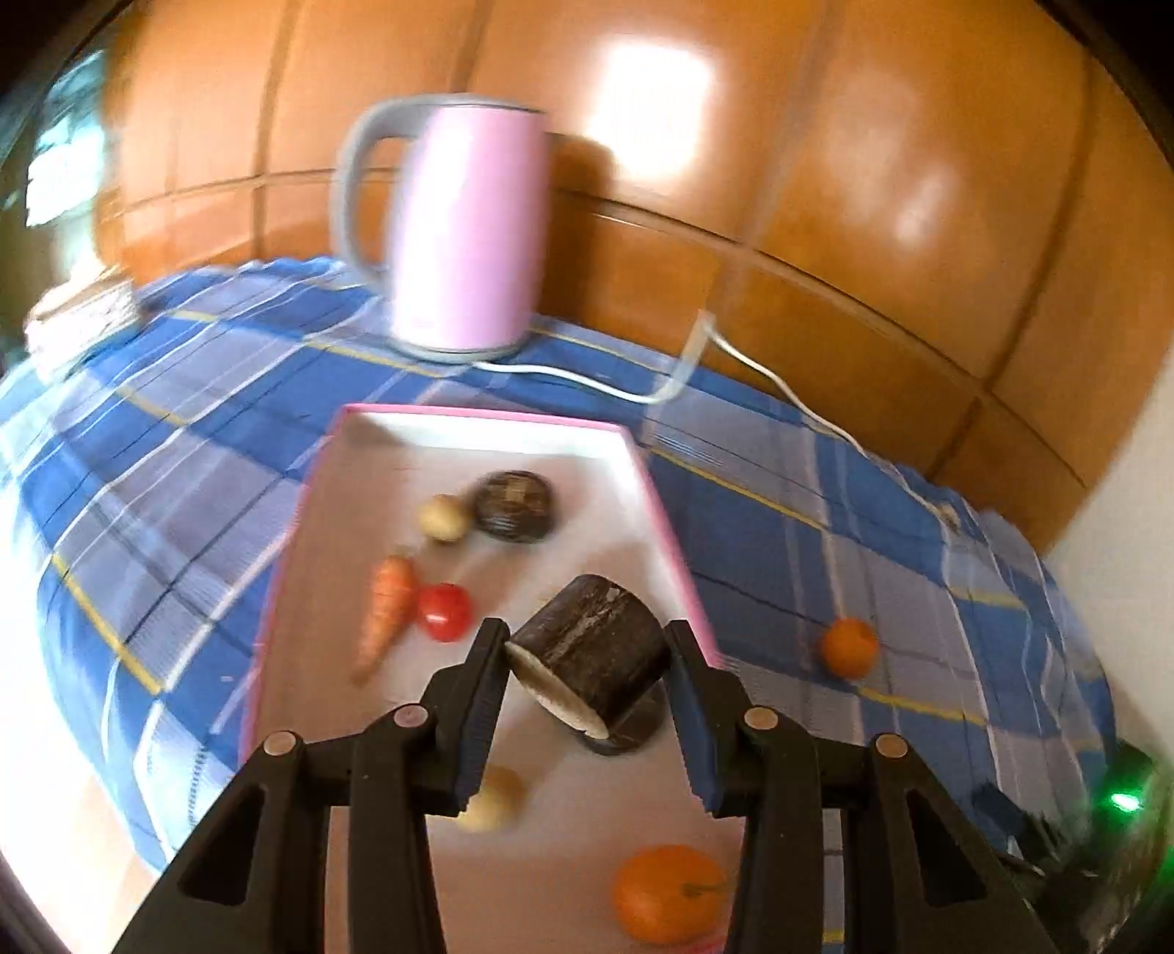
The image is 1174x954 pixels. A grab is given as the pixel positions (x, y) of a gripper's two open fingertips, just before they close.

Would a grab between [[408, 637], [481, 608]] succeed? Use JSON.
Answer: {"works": true}

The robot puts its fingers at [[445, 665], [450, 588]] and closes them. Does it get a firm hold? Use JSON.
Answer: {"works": true}

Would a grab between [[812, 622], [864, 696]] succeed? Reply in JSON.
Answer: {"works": true}

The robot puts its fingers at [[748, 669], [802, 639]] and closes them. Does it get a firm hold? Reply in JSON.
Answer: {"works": false, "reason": "misses"}

